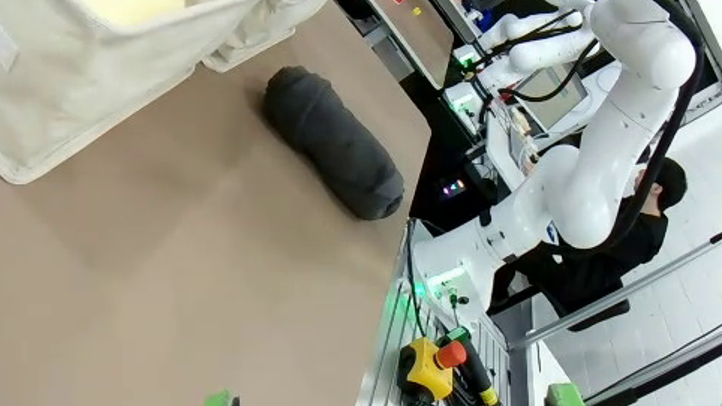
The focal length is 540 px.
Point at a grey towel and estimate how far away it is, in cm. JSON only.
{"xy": [334, 144], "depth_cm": 60.2}
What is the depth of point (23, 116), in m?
0.27
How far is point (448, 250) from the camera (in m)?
1.06
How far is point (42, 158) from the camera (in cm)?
30.5
